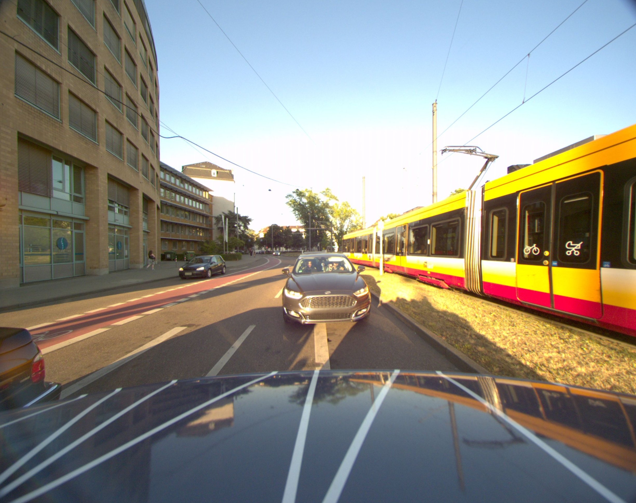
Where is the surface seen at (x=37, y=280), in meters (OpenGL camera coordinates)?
(-13.93, -1.46, -11.75)

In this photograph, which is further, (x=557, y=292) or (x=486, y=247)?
(x=486, y=247)

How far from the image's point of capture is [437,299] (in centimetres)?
750

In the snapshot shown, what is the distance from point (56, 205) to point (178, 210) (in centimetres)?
3792

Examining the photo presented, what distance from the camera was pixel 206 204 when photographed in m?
56.5

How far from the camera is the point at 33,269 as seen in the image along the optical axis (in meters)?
11.6

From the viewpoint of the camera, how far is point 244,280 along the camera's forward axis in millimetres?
14139

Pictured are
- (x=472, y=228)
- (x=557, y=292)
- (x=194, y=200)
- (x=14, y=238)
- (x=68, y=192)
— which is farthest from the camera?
(x=194, y=200)

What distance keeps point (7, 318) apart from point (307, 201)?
68377mm

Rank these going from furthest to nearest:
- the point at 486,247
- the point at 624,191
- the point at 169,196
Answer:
the point at 169,196, the point at 486,247, the point at 624,191

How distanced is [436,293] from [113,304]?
11.3 metres

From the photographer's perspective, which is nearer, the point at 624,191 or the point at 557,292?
the point at 624,191

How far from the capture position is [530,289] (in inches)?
191

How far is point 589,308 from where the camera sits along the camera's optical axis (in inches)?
149

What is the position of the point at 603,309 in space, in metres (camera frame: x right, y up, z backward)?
(4.30, -0.88, -3.59)

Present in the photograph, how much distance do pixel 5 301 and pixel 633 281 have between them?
16.1 metres

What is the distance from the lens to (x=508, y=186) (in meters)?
5.45

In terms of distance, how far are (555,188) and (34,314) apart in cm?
1354

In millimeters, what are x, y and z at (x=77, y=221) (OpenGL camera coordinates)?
(-14390, 1800, -14135)

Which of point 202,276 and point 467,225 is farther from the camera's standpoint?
point 202,276

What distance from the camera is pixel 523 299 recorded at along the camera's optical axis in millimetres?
5037

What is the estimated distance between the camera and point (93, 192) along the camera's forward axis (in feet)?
48.4

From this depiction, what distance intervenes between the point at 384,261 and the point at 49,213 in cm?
1834
